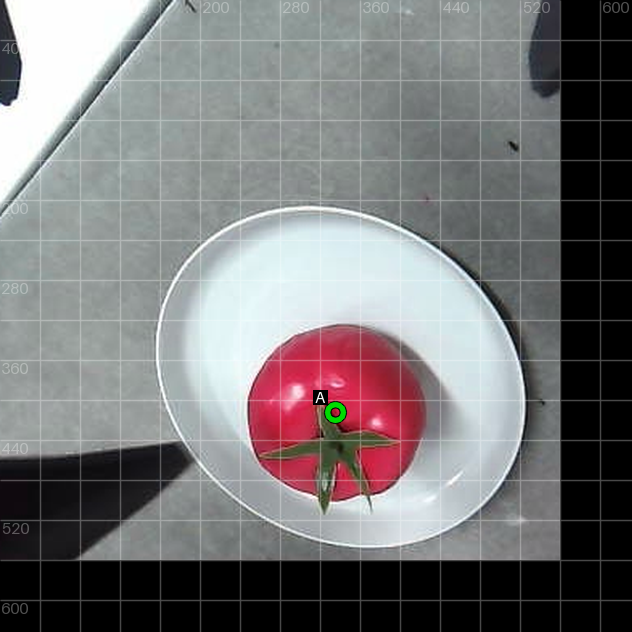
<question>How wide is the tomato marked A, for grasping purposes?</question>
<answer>76 mm</answer>
